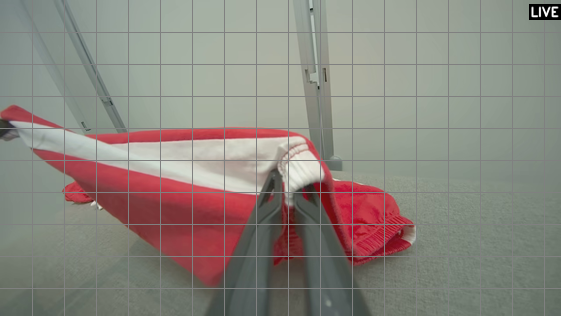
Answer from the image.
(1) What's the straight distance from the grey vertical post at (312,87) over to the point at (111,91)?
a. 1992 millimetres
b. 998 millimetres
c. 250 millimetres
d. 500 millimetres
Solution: b.
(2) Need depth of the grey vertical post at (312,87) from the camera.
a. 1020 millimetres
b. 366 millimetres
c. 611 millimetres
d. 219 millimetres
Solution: c.
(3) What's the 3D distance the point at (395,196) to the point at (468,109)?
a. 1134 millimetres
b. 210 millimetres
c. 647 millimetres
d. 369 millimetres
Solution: d.
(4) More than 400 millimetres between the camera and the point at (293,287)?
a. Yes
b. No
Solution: b.
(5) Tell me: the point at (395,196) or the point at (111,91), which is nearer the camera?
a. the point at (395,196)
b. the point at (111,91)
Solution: a.
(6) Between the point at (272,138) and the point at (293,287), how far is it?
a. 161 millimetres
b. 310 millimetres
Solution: a.
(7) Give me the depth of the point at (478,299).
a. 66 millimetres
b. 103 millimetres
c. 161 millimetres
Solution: c.
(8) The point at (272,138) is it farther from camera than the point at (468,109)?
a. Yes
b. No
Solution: b.
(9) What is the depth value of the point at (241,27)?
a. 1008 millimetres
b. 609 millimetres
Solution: b.
